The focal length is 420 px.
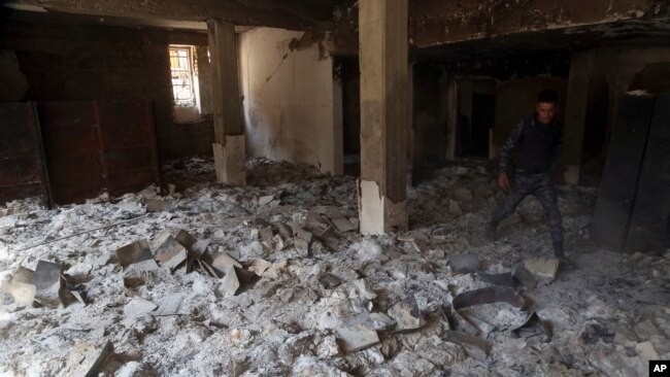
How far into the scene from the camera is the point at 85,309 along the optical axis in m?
3.50

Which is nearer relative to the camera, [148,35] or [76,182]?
[76,182]

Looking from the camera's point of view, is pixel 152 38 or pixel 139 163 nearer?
pixel 139 163

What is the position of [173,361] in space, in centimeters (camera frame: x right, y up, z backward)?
(-108, -115, -279)

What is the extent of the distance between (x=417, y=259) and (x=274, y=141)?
274 inches

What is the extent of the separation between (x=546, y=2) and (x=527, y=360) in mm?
4108

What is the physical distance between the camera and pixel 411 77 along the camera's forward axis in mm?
8523

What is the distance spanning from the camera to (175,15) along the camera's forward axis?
22.1 feet

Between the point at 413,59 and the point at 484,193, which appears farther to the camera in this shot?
the point at 413,59

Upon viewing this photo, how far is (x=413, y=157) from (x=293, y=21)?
3.76 meters

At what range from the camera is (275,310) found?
3.40 metres

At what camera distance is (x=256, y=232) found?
4969mm

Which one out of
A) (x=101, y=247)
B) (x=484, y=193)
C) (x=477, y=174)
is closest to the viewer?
(x=101, y=247)

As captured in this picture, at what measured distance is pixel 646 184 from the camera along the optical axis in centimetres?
415

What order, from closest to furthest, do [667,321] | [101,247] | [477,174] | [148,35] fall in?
1. [667,321]
2. [101,247]
3. [477,174]
4. [148,35]

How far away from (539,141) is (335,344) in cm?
280

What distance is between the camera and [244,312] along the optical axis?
11.2ft

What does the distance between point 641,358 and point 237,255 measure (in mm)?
3518

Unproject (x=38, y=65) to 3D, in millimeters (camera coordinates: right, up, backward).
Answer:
(-6469, 2689, -9148)

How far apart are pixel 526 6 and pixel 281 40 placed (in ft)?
19.4

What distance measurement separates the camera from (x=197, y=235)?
5098 millimetres

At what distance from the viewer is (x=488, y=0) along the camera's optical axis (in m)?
5.45

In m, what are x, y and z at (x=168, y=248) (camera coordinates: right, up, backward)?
(-1.70, -0.62, -4.29)
